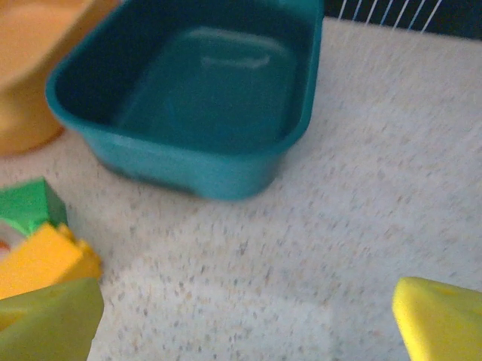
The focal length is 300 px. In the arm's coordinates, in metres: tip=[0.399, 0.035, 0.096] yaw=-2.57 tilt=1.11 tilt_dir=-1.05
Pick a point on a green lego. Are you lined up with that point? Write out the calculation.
Green lego: at (31, 203)
Going straight down, the gripper lands at: (232, 341)
Error right in the image ≈ -0.118 m
Error up in the image ≈ 0.064 m
Image right, in the arm's axes = (cos(yaw), sin(yaw)) = (cos(-2.57), sin(-2.57)) = (-0.841, -0.541)
Image up, in the arm's axes = (-sin(yaw), cos(yaw)) = (0.541, -0.841)
Move = error right · image right + error up · image up = -0.118 · (-0.841, -0.541) + 0.064 · (0.541, -0.841) = (0.134, 0.010) m
New position = tip + move = (0.399, 0.035) + (0.134, 0.010) = (0.533, 0.045) m
Length of the move = √(0.134² + 0.010²) = 0.134 m
Lined up (within 0.02 m)? 0.134 ≥ 0.02, so no
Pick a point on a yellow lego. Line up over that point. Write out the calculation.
Yellow lego: at (50, 259)
Going straight down, the gripper lands at: (232, 341)
Error right in the image ≈ -0.095 m
Error up in the image ≈ 0.031 m
Image right, in the arm's axes = (cos(yaw), sin(yaw)) = (cos(-2.57), sin(-2.57)) = (-0.841, -0.541)
Image up, in the arm's axes = (-sin(yaw), cos(yaw)) = (0.541, -0.841)
Move = error right · image right + error up · image up = -0.095 · (-0.841, -0.541) + 0.031 · (0.541, -0.841) = (0.097, 0.025) m
New position = tip + move = (0.399, 0.035) + (0.097, 0.025) = (0.496, 0.060) m
Length of the move = √(0.097² + 0.025²) = 0.100 m
Lined up before the move (within 0.02 m)? 0.100 ≥ 0.02, so no
